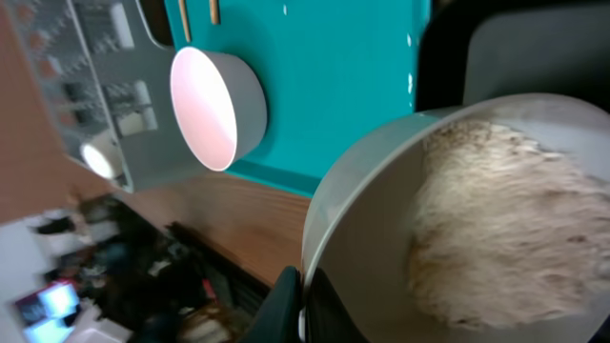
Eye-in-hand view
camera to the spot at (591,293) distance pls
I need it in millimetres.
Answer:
About 127 mm from the camera.
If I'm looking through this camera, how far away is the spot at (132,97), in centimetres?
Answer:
Roughly 35.9 cm from the viewpoint.
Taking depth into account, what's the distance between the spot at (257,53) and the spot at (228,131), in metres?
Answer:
Around 0.089 m, point to point.
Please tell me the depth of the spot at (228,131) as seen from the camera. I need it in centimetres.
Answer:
Somewhere near 33.1 cm.
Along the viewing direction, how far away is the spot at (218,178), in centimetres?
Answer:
Roughly 42.6 cm.
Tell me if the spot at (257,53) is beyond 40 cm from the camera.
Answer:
No.
